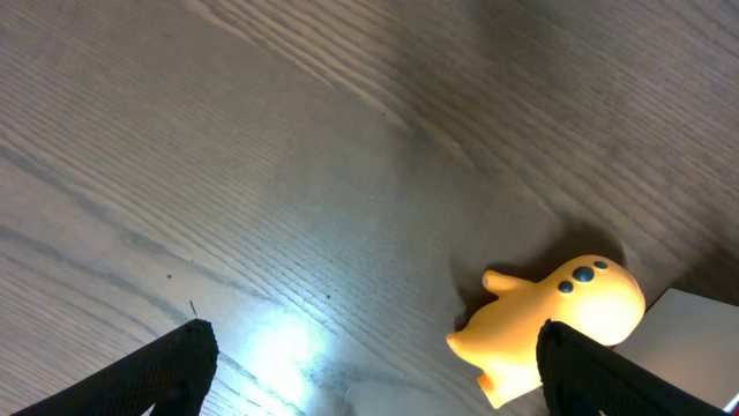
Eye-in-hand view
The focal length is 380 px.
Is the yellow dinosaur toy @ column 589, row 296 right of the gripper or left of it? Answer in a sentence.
To line up with the yellow dinosaur toy @ column 589, row 296, the gripper must shift right.
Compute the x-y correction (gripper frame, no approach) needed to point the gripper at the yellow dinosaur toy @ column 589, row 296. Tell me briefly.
Go 0.150 m right and 0.095 m down.
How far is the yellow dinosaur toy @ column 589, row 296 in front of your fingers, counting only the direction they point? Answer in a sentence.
Along the tool axis, the yellow dinosaur toy @ column 589, row 296 sits beyond the tool tip by 0.134 m.
